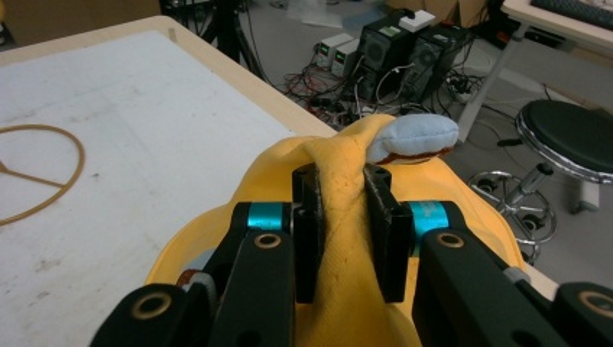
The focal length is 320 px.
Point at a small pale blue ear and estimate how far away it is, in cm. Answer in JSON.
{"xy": [419, 135], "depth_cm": 12.3}
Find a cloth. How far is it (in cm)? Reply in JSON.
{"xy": [350, 318], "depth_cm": 7.6}
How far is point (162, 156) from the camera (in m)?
0.415
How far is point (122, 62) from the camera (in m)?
0.542
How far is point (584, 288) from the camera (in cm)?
5.6
